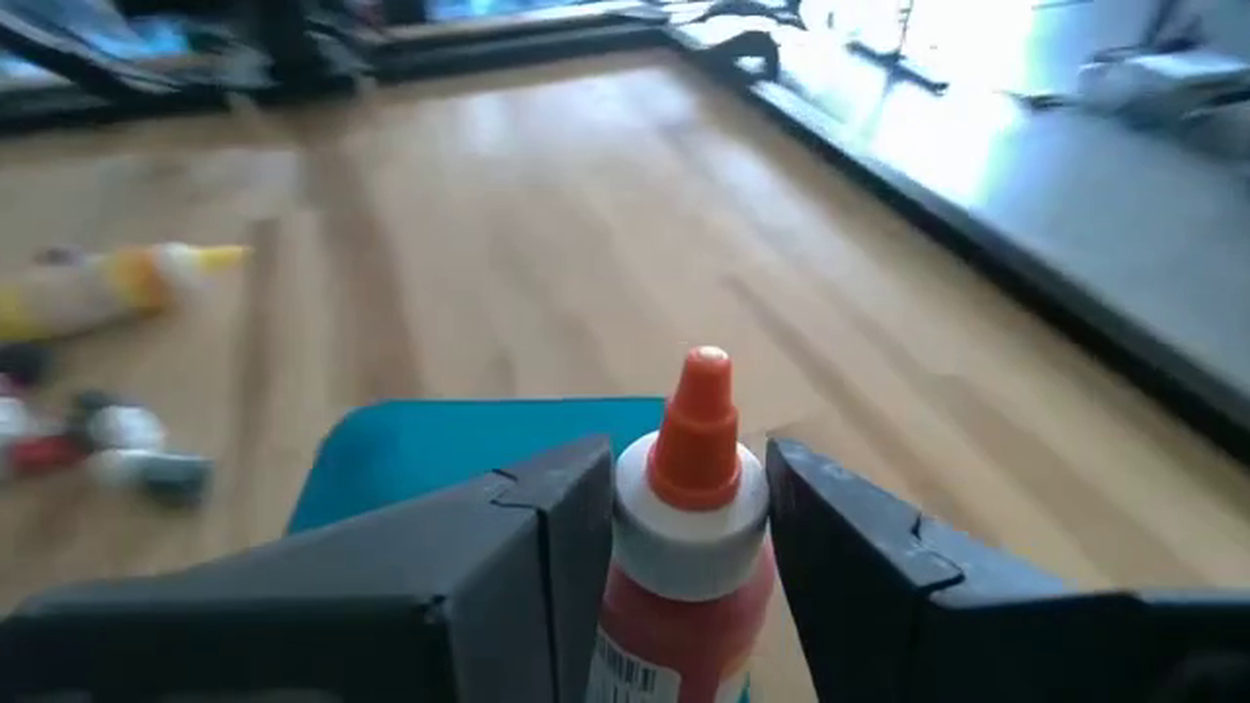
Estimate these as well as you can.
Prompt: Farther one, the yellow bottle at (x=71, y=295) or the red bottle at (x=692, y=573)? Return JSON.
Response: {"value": "yellow bottle"}

